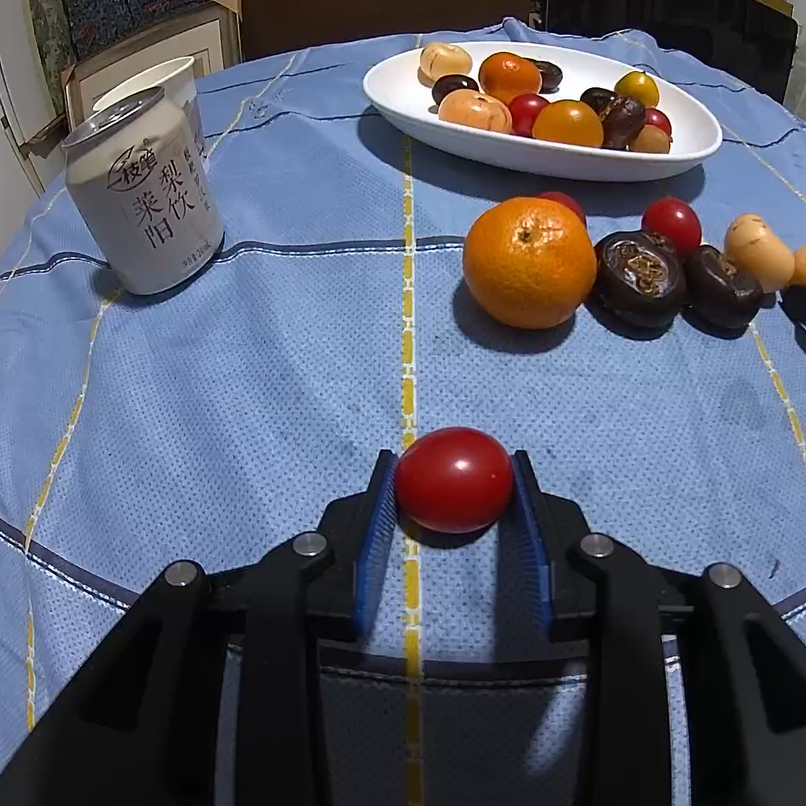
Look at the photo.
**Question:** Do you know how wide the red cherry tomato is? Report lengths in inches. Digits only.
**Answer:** 1.2

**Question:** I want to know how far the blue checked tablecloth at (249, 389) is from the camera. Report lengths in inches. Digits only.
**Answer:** 5.7

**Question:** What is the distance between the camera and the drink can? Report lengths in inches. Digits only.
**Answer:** 5.4

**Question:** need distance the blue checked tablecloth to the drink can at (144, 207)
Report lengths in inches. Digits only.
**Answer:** 3.6

